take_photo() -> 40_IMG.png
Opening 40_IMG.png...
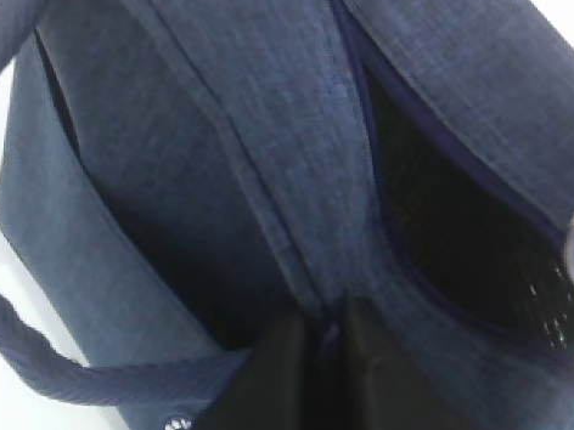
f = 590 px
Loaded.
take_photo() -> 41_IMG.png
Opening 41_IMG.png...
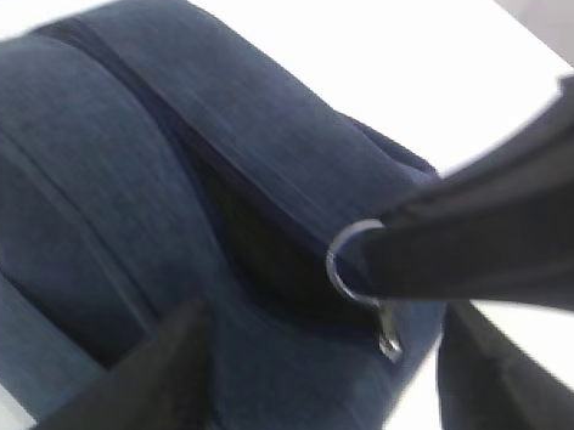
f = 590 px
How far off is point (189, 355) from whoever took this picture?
Maybe 4.0 in.

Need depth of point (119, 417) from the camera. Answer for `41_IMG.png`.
That's 3.1 in.

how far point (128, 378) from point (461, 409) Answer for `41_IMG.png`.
Roughly 2.2 in in a straight line.

